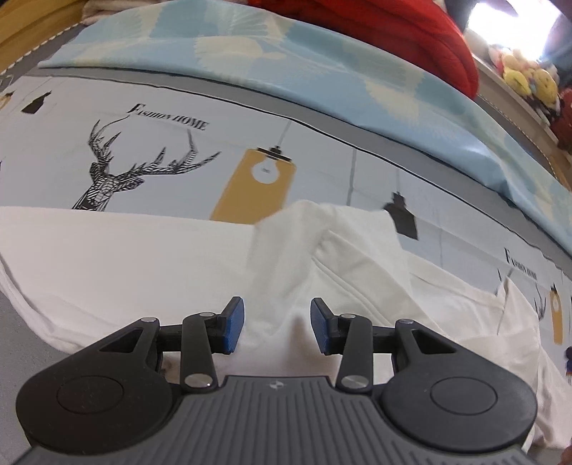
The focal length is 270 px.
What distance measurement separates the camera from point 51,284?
17.8cm

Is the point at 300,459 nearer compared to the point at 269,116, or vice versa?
the point at 300,459

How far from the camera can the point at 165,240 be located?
227 mm

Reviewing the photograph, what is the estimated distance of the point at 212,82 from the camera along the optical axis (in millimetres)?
364

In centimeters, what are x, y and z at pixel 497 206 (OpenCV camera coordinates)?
(42.2, -6.5, 38.4)

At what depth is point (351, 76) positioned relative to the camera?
40.3cm

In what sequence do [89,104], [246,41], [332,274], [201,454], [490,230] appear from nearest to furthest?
[201,454], [332,274], [89,104], [490,230], [246,41]

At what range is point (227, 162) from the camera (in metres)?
0.285

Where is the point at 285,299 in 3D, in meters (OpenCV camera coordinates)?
(0.005, 0.045, 0.200)

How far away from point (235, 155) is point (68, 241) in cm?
20.5

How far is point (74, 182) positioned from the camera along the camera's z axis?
9.11 inches

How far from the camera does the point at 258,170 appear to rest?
0.289 m

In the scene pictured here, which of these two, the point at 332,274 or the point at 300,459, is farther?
the point at 332,274

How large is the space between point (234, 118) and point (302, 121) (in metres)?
0.096

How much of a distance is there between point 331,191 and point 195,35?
0.429 meters

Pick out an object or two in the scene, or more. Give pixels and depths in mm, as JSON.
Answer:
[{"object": "printed bed sheet", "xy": [322, 172], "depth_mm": 310}, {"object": "white garment", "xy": [143, 258], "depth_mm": 214}, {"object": "light blue patterned blanket", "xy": [322, 61], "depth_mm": 426}]

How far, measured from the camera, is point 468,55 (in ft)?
1.198

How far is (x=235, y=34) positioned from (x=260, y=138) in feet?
0.994
